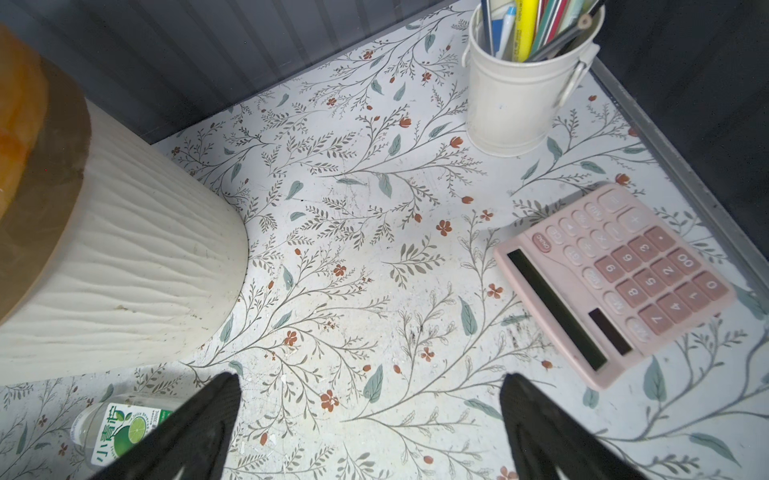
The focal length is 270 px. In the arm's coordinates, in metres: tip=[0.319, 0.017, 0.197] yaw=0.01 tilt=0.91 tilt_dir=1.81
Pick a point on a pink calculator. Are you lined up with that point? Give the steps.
Pink calculator: pixel (616, 282)
Going straight down, the gripper lands at: (422, 369)
Gap right in the picture: about 0.166 m
Gap up in the picture: about 0.061 m
Picture right, in the arm's axes = (cos(yaw), sin(yaw)) = (cos(0.01), sin(0.01)) = (1.000, 0.010)
Picture up, in the arm's axes = (-sin(yaw), cos(yaw)) = (-0.010, 1.000)
Move = gap right * picture right + gap up * picture up = 0.166 * (1.000, 0.010) + 0.061 * (-0.010, 1.000) = (0.165, 0.063) m
Goal = tip + move = (0.319, 0.017) + (0.165, 0.063) = (0.484, 0.080) m
Distance to move = sqrt(0.165^2 + 0.063^2) = 0.177 m
Lined up (within 0.02 m)? 0.177 >= 0.02, so no
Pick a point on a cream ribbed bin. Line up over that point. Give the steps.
Cream ribbed bin: pixel (124, 266)
Going straight down, the gripper lands at: (422, 369)
Gap right in the picture: about -0.213 m
Gap up in the picture: about 0.074 m
Picture right, in the arm's axes = (cos(yaw), sin(yaw)) = (cos(0.01), sin(0.01)) = (1.000, 0.010)
Picture up, in the arm's axes = (-sin(yaw), cos(yaw)) = (-0.010, 1.000)
Move = gap right * picture right + gap up * picture up = -0.213 * (1.000, 0.010) + 0.074 * (-0.010, 1.000) = (-0.214, 0.072) m
Goal = tip + move = (0.319, 0.017) + (-0.214, 0.072) = (0.105, 0.089) m
Distance to move = sqrt((-0.214)^2 + 0.072^2) = 0.226 m
Lined up already (within 0.02 m)? 0.226 >= 0.02, so no
